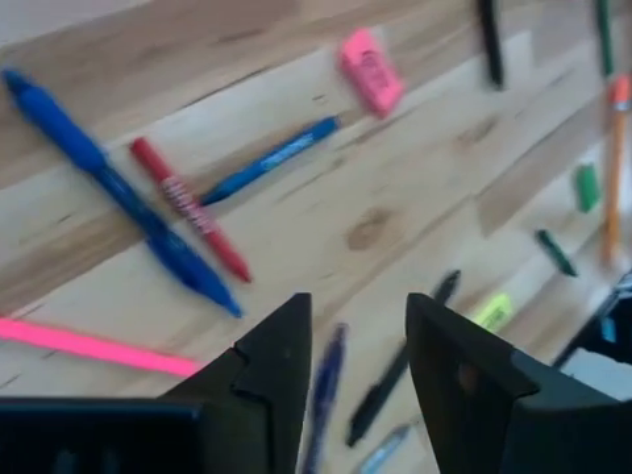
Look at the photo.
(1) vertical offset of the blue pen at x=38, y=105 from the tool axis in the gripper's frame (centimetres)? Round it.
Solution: Up 5 cm
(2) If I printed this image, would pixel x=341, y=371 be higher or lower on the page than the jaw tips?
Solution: Lower
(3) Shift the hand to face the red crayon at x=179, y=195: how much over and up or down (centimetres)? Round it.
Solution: Left 8 cm / up 1 cm
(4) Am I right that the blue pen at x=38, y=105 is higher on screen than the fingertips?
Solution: Yes
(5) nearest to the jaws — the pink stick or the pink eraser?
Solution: The pink stick
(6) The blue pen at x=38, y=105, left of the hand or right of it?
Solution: Left
